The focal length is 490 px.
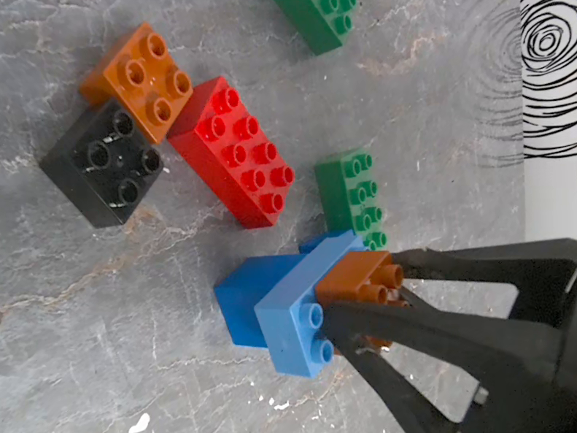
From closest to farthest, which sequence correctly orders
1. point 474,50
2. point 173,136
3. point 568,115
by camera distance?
point 173,136
point 474,50
point 568,115

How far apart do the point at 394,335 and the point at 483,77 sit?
491 millimetres

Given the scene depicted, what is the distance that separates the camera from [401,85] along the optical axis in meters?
0.424

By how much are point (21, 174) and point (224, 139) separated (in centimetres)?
8.9

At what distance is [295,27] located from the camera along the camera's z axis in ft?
1.014

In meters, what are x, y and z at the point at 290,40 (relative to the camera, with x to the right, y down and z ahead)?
(-0.001, -0.095, 0.305)

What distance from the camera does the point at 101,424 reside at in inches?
7.00

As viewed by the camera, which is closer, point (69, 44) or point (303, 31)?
point (69, 44)

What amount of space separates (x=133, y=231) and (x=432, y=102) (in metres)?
0.347

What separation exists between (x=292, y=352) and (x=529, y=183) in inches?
26.14

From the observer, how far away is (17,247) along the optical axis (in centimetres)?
16.0

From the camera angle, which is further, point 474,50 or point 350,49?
point 474,50

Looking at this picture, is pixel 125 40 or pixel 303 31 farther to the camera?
pixel 303 31

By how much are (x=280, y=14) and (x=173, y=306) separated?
17.4 centimetres

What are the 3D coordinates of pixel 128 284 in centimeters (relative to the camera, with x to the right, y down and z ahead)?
(-6.7, 2.7, 19.5)

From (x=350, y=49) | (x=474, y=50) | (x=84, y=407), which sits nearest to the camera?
(x=84, y=407)

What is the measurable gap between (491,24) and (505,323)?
1.780ft

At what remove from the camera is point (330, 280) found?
0.208 m

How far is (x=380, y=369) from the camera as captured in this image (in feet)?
0.622

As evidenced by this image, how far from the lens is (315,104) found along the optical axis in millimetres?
321

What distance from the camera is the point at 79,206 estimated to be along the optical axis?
178 mm

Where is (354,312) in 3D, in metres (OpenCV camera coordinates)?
(0.024, 0.035, 0.188)

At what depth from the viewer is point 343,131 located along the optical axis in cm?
34.6
